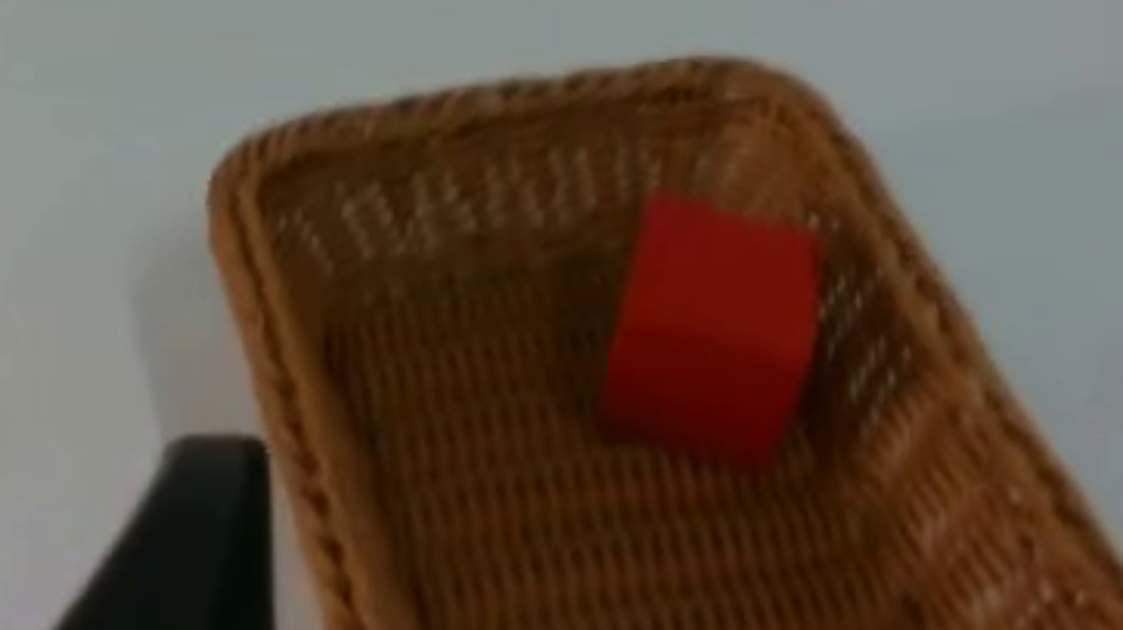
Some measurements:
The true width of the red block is 4.9 centimeters.
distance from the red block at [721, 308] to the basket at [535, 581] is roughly 8.7 centimeters
